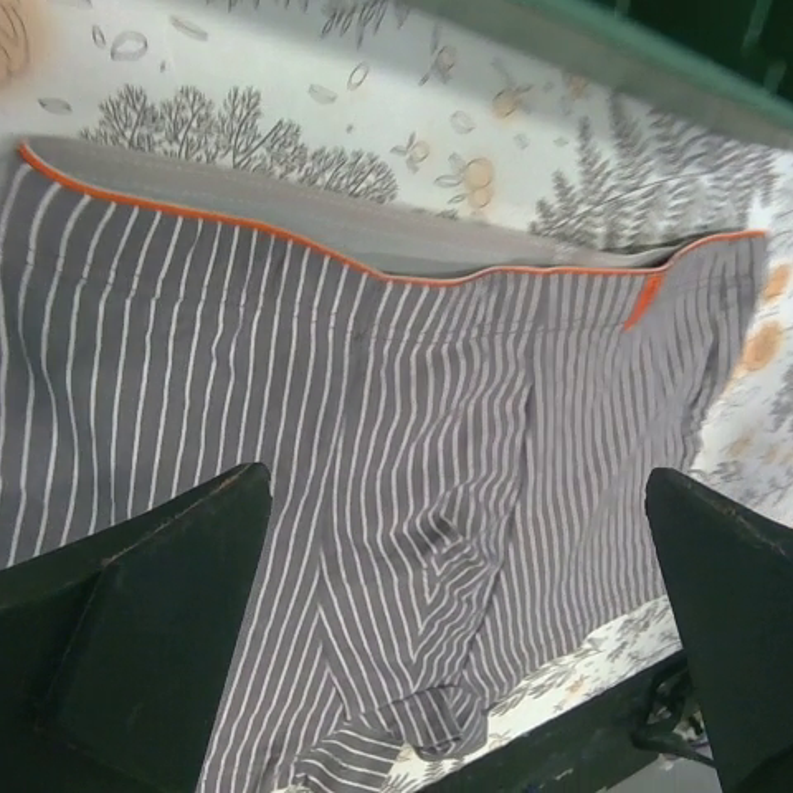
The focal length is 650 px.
(1) from the fingertips, is the striped cloth at pixel (460, 436) under 28 centimeters away
Solution: yes
